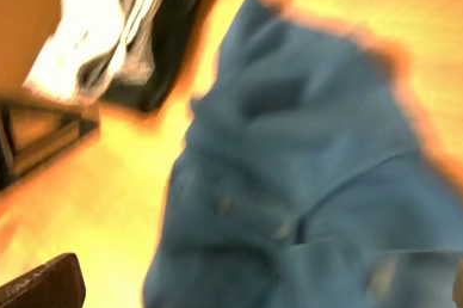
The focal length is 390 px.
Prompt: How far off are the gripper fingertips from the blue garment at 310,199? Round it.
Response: roughly 24 cm

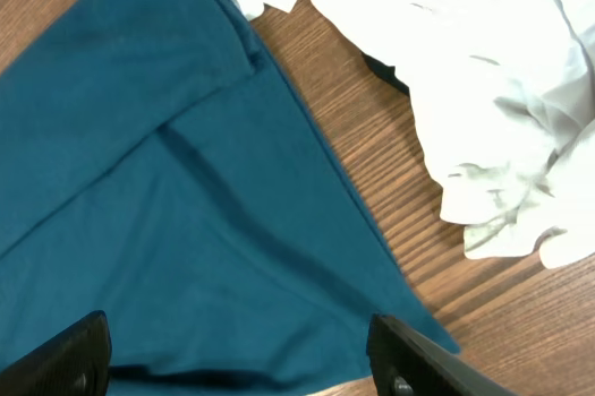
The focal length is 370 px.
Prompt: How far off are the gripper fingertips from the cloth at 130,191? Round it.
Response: roughly 23 cm

